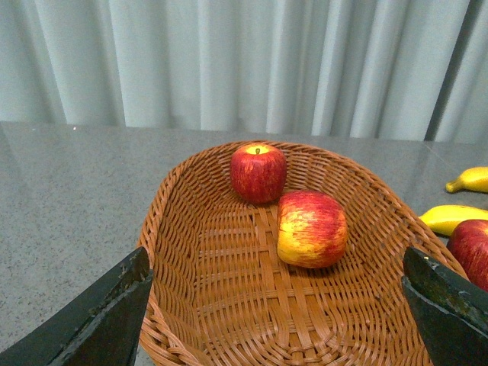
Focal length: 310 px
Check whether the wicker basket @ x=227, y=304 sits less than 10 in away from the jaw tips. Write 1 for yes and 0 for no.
1
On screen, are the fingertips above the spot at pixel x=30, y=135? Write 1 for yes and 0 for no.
0
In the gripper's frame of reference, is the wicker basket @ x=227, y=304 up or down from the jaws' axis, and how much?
5.5 in down
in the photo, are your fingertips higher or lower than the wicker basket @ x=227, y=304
higher
